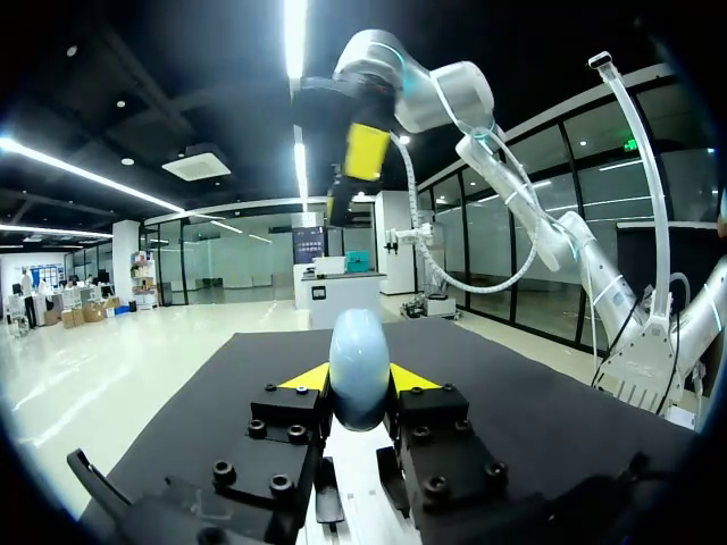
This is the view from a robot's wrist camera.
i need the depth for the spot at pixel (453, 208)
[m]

3.75 m

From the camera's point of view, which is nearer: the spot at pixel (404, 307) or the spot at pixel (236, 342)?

The spot at pixel (236, 342)

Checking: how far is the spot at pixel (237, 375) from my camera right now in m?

0.40 m

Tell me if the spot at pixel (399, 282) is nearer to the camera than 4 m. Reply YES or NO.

NO

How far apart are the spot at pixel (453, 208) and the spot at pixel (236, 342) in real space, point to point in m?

3.89 m

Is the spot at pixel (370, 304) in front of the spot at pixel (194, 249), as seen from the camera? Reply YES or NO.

YES

